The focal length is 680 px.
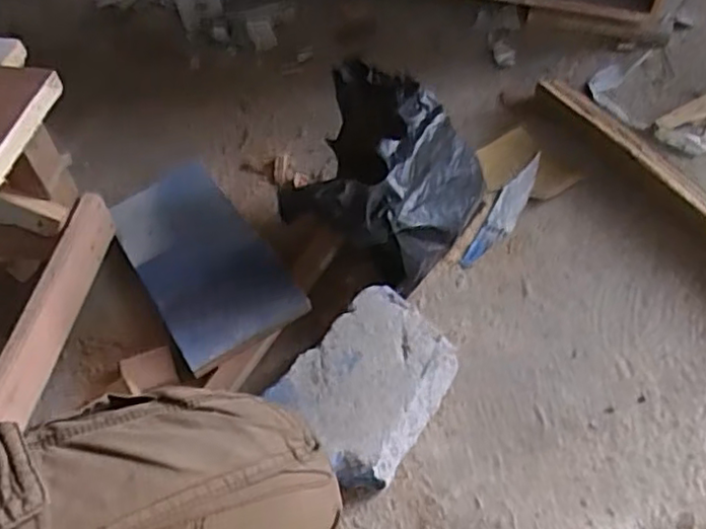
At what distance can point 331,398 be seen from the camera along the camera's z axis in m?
0.61

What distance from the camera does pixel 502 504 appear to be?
0.62 metres

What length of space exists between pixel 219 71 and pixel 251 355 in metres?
0.50

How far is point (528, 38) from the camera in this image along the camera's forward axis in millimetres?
1019

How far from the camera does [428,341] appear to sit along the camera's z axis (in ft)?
2.06

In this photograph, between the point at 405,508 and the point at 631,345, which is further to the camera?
the point at 631,345

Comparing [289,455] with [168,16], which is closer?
[289,455]

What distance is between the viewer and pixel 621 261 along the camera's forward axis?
766 mm

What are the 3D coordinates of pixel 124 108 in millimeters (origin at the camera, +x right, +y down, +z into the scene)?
(-328, -223, 980)

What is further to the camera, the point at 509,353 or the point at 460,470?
the point at 509,353

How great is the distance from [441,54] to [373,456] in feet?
2.12

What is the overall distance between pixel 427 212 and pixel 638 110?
0.40m

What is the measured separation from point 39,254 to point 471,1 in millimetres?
721

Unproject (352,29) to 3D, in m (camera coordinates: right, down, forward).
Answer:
(-0.001, -0.353, 1.026)

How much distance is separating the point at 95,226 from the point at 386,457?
1.293 ft

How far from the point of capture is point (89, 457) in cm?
39.4

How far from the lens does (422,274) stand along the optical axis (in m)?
0.74

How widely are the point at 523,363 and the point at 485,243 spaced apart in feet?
0.51

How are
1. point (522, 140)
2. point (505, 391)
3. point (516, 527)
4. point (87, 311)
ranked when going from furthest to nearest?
point (522, 140) > point (87, 311) > point (505, 391) > point (516, 527)

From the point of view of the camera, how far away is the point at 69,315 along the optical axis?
69.9 centimetres

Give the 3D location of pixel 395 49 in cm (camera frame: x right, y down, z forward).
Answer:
(6.1, -31.4, 99.7)

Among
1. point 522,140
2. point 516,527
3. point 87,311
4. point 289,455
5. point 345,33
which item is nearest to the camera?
point 289,455

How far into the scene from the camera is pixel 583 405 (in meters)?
0.67
